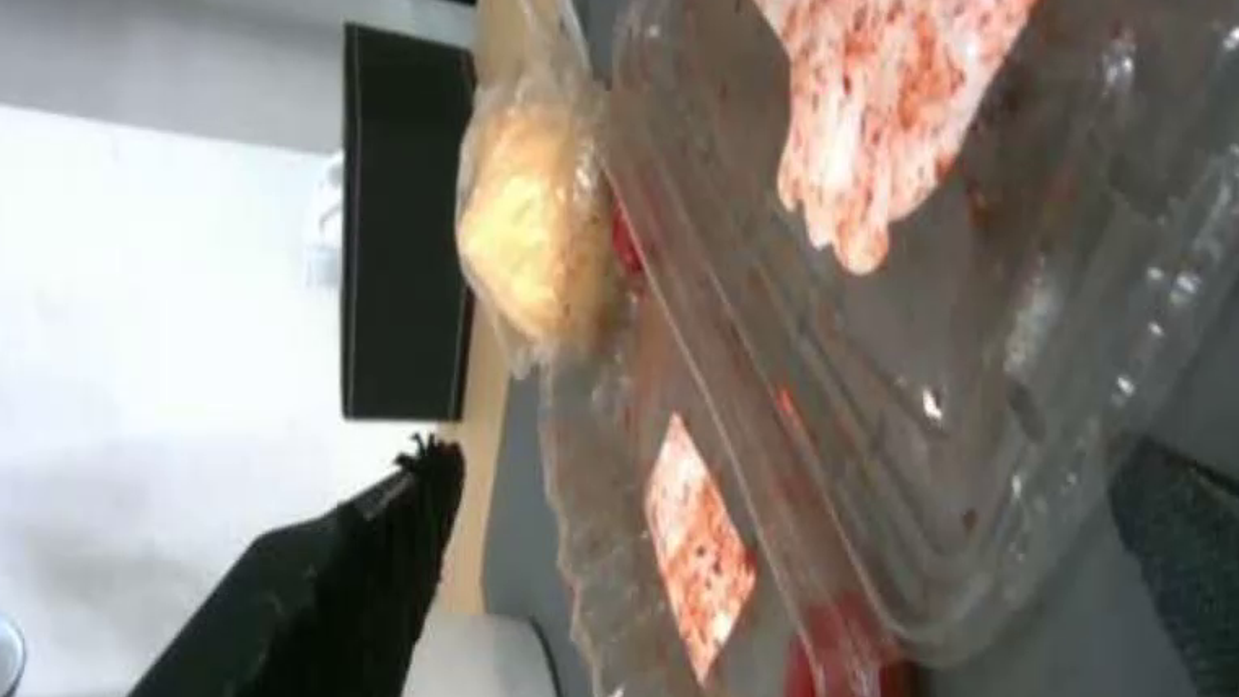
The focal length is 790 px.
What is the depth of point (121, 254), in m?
0.64
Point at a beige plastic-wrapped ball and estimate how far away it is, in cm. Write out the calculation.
Location: (534, 214)
Opposite edges: (458, 230), (607, 227)
Apparent span = sqrt((607 - 458)^2 + (230 - 227)^2) = 149 px
True span ≈ 5.9 cm
Distance = focal length * true span / apparent span = 790 * 5.9 / 149 = 31.3 cm
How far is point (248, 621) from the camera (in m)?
0.08
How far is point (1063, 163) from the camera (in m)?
0.14
